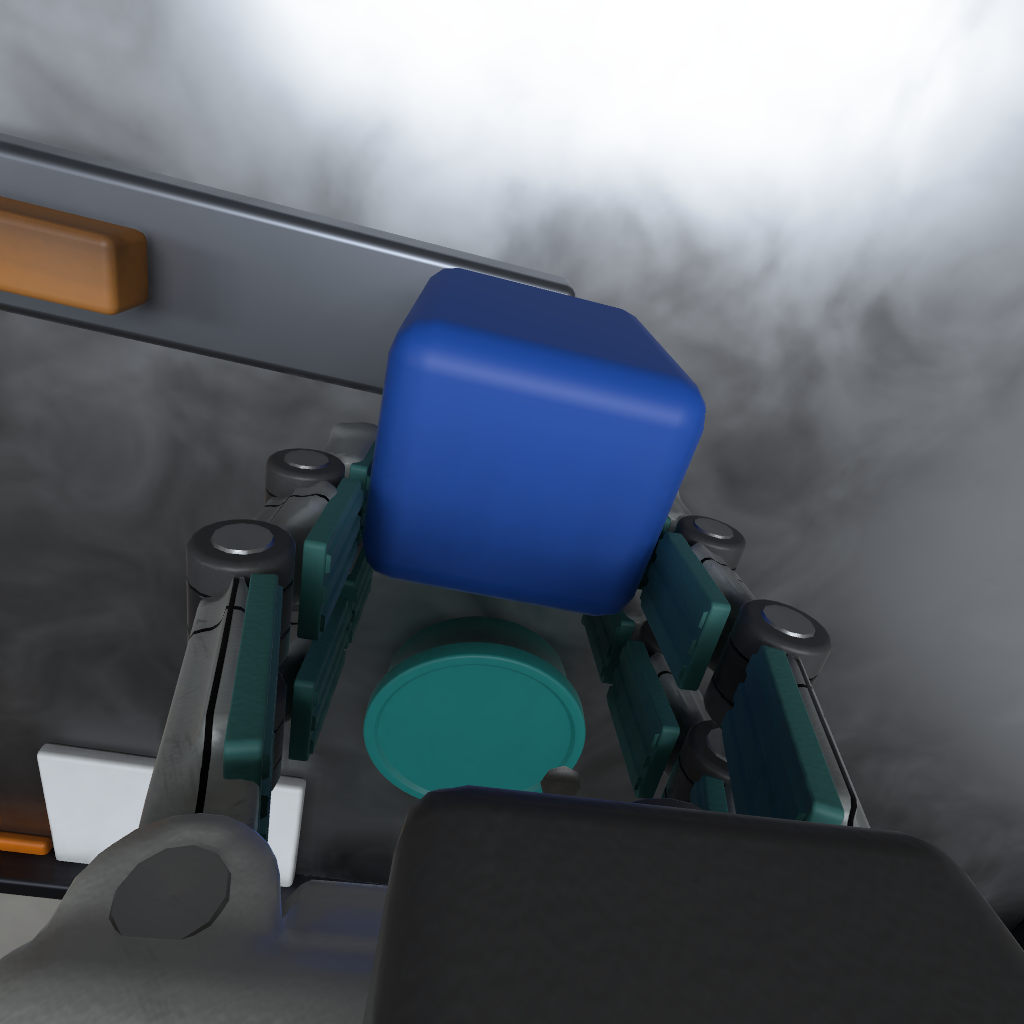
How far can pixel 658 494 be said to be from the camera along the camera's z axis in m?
0.117

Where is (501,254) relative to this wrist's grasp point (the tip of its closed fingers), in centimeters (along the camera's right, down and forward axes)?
(0.0, -10.5, 7.2)

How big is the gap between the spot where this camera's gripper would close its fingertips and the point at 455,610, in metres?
0.155

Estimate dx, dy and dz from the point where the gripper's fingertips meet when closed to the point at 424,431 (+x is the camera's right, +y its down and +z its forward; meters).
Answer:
(-0.011, -0.028, -0.040)

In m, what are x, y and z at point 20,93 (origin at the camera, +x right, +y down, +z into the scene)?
(-0.155, -0.132, 0.196)

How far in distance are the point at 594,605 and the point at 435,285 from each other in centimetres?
7.8

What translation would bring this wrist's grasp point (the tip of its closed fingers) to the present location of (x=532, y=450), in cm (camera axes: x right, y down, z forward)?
(0.8, -2.4, -3.7)

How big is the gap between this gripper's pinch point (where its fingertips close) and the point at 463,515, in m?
0.034

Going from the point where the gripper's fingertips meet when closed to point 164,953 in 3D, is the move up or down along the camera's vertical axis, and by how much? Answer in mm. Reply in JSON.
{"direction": "down", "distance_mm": 16}

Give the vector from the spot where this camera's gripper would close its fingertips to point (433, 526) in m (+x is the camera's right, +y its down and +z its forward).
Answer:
(-0.011, -0.011, -0.030)

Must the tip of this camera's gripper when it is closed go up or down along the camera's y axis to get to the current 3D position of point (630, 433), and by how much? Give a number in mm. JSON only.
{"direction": "up", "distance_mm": 27}

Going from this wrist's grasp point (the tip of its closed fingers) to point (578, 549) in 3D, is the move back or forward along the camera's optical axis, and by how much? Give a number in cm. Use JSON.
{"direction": "back", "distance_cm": 2.7}

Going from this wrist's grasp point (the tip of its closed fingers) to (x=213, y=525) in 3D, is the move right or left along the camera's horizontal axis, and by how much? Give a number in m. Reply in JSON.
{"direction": "left", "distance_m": 0.041}

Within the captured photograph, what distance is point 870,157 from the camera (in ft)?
0.684

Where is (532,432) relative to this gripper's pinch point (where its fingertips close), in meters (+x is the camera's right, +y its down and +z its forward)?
(0.008, -0.027, -0.039)

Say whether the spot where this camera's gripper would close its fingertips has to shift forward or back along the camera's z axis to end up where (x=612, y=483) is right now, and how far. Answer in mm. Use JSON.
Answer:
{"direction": "back", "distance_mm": 34}

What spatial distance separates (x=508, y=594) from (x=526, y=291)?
75 millimetres

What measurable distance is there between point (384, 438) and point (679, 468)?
0.180 ft

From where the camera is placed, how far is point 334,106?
199 millimetres

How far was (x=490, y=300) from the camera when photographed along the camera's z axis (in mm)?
132
